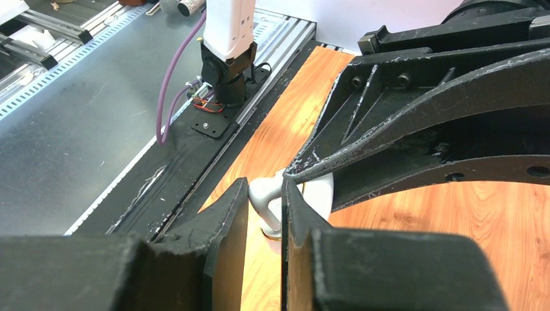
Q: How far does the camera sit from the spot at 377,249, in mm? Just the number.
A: 33
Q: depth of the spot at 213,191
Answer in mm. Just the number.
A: 455
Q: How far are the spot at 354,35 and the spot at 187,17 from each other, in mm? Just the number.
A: 444
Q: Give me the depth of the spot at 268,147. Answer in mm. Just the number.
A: 498
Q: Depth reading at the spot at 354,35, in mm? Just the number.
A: 672
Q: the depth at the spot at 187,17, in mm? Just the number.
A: 752
